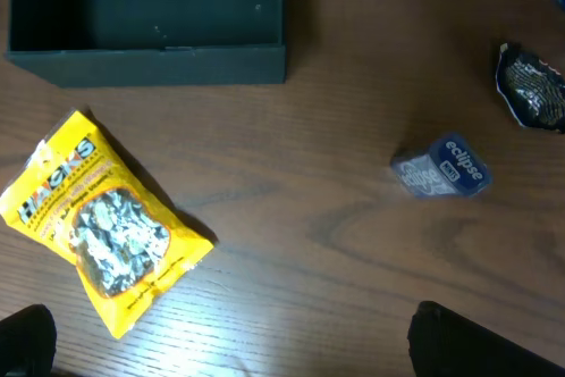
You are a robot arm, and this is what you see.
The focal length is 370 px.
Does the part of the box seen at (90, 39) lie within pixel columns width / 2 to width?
no
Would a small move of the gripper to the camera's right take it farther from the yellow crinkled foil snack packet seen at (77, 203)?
yes
